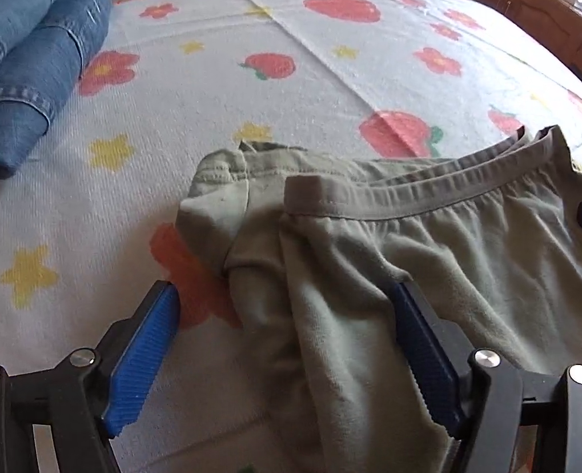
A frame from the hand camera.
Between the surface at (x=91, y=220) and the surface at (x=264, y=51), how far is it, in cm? 16.7 cm.
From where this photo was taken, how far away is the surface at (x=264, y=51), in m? 0.225 m.
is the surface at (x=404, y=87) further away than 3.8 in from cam Yep.
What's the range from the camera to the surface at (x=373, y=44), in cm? 24.9 cm.
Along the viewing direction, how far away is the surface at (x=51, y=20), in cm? 15.2 cm.
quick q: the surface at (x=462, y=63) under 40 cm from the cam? Yep.
